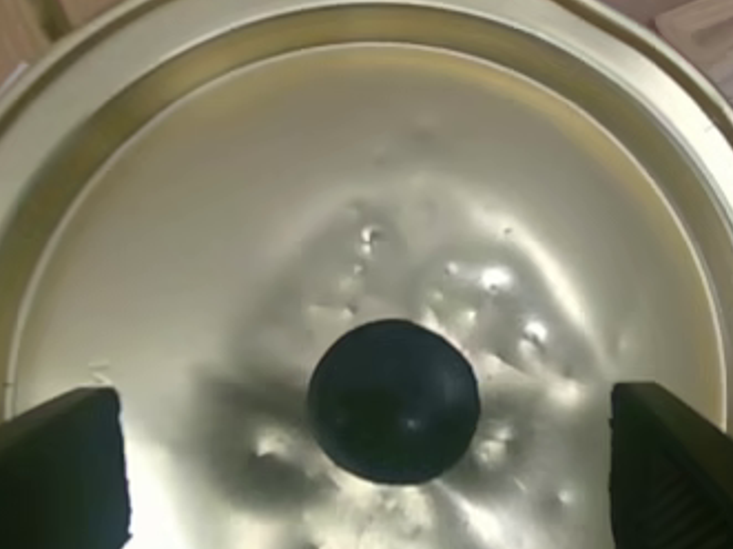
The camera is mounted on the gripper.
the round black knob @ 393,397, width 2.9cm
Nearer to camera: the round black knob @ 393,397, or the lid @ 401,184? the round black knob
Say how far the round black knob @ 393,397 is from the lid @ 401,184. 4.3cm
